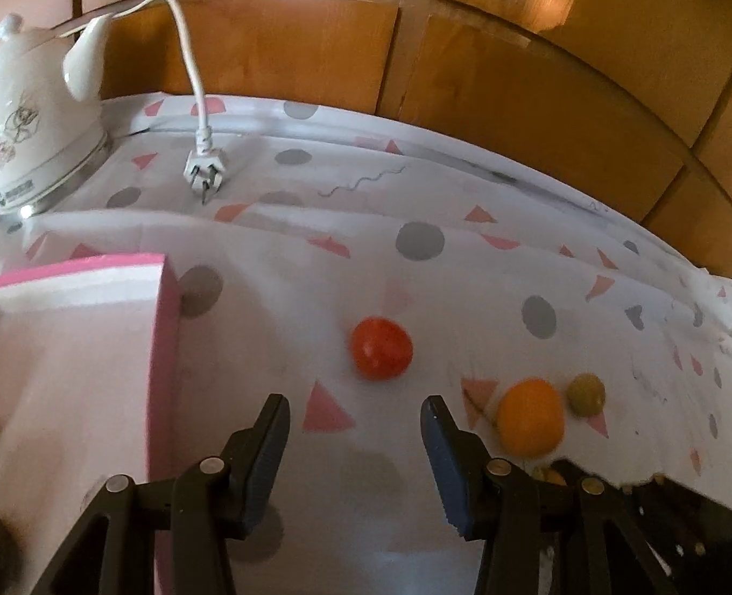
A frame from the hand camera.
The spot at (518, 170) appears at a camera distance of 12 inches.
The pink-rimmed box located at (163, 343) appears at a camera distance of 5 inches.
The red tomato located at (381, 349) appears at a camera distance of 6 inches.
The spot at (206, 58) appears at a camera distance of 9 inches.
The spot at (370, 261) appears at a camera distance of 8 inches.
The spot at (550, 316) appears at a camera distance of 8 inches.
